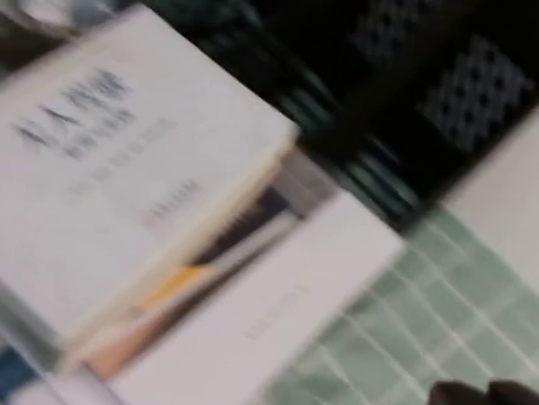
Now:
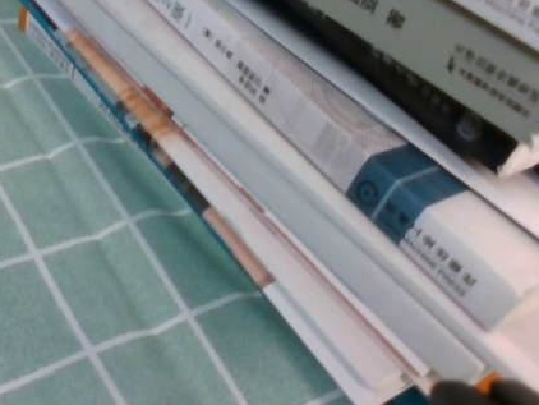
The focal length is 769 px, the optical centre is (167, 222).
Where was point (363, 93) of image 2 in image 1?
out of view
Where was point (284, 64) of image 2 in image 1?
out of view
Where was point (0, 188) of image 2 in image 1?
out of view
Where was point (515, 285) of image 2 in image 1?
out of view
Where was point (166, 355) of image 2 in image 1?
out of view
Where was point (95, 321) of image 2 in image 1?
out of view
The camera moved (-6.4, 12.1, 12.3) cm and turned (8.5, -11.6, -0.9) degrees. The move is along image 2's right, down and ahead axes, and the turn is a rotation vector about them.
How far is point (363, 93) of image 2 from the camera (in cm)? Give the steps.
Match in image 1: out of view, so can't triangulate
Depth by eye ~ 20.9 cm
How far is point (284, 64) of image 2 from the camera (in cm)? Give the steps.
Match in image 1: out of view, so can't triangulate
Depth by eye ~ 21.6 cm
